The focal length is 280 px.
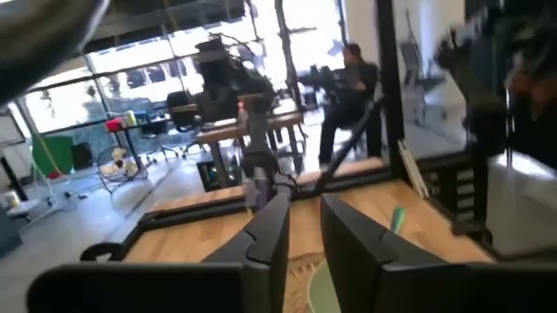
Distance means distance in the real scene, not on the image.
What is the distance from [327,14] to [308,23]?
29.1 centimetres

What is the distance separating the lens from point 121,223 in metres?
3.08

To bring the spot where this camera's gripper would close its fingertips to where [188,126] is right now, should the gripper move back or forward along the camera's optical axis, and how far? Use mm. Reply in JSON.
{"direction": "forward", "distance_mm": 423}

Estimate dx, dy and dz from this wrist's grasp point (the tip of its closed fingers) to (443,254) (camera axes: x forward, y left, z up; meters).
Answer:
(0.371, -0.271, -0.145)

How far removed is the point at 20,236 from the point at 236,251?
15.027ft

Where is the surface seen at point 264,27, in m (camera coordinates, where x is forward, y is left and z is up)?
(4.051, 0.235, 1.906)

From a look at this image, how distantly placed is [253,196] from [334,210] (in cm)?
70.0

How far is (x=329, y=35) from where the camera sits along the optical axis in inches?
158.09

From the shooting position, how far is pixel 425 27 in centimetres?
394.7

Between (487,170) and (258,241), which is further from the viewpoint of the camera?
(487,170)

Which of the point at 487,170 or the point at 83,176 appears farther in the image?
the point at 83,176

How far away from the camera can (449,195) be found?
0.77 meters

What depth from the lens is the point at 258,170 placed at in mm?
739

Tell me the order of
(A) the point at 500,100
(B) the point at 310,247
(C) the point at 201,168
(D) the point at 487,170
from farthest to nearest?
(C) the point at 201,168 → (D) the point at 487,170 → (A) the point at 500,100 → (B) the point at 310,247

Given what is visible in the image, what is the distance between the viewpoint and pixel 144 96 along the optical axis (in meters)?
4.49

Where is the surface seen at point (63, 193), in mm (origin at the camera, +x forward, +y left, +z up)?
(4285, 3328, -525)

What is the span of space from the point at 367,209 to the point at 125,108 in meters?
4.79

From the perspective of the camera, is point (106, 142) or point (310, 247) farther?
point (106, 142)

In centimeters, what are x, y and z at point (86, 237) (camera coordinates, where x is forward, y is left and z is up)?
(292.7, 203.5, -82.4)

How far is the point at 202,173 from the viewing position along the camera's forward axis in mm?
2830

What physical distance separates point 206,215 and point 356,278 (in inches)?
30.19

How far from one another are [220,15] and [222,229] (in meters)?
4.28

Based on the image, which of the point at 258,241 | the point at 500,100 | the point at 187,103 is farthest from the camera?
the point at 500,100

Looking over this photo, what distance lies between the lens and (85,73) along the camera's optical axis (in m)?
4.34

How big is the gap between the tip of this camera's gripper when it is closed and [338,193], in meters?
0.69

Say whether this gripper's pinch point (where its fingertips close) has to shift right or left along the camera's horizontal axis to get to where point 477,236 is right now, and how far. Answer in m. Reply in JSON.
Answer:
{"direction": "right", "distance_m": 0.342}

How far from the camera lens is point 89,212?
3590mm
